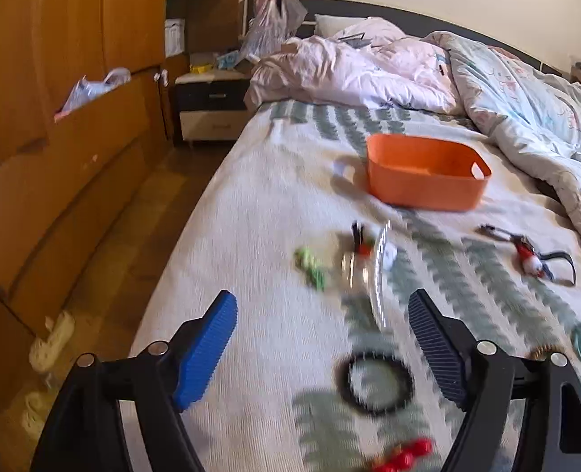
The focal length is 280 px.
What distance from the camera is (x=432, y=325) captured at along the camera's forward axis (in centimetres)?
8.7

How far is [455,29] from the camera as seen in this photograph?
1.055 m

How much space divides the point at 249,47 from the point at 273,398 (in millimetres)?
1235

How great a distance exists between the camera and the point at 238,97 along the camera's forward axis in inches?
48.14

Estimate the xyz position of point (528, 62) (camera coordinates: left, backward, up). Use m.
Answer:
(-1.551, -1.024, 1.142)

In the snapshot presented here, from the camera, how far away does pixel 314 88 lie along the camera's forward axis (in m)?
0.722

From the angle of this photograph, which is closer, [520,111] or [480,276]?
[480,276]

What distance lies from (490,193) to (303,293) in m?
0.401

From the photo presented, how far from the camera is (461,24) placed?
3.409 feet

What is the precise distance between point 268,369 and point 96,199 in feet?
2.753

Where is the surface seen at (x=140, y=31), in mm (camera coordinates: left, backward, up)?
(694, -829, 874)

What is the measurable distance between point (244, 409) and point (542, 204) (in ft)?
1.988

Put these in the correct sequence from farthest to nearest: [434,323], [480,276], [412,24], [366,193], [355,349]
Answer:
[412,24]
[366,193]
[480,276]
[355,349]
[434,323]

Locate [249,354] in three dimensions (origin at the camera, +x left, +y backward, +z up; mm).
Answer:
(36, -219, -100)

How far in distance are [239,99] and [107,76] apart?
67.7 centimetres

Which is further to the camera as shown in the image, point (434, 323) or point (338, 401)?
point (338, 401)

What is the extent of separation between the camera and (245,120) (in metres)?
1.309

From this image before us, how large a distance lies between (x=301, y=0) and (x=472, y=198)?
145.3cm

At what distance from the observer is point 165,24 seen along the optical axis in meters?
0.961

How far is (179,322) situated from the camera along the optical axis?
248mm

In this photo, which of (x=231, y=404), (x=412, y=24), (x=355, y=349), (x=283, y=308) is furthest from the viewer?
(x=412, y=24)

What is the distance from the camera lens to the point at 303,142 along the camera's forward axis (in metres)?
0.522

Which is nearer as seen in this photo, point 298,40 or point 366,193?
point 366,193
